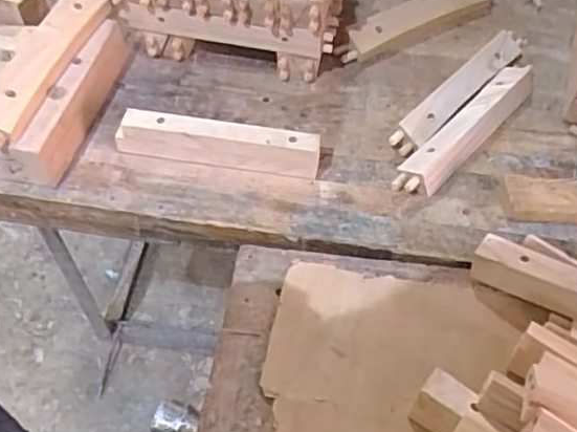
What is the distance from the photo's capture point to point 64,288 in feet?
4.88

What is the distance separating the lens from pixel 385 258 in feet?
2.13

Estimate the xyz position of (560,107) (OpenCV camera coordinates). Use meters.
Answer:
(0.356, -0.142, 0.783)

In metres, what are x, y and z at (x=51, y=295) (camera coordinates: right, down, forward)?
(-0.556, 0.186, 1.488)

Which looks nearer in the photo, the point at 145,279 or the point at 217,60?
the point at 217,60

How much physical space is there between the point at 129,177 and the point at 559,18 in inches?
25.37

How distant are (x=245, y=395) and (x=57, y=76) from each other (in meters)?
0.43

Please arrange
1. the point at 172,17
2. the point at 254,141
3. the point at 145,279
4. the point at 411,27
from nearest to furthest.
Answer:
the point at 254,141, the point at 172,17, the point at 411,27, the point at 145,279

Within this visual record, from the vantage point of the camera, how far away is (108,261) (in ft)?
5.04

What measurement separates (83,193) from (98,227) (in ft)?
0.14

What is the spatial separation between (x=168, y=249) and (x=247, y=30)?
840mm

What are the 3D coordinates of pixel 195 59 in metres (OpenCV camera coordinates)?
(-0.122, -0.207, 0.823)

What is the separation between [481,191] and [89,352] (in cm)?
102.5

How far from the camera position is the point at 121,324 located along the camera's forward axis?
1.42 meters

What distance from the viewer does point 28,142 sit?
663 millimetres

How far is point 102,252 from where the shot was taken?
1.54 m

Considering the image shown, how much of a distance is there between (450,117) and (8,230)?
1238 millimetres

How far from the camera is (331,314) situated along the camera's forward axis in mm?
595

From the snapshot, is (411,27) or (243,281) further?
(411,27)

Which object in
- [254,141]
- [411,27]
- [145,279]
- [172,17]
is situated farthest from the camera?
[145,279]

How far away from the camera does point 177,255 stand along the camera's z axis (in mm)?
1506

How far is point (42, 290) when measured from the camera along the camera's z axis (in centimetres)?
149.7

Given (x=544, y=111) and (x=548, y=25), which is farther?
(x=548, y=25)
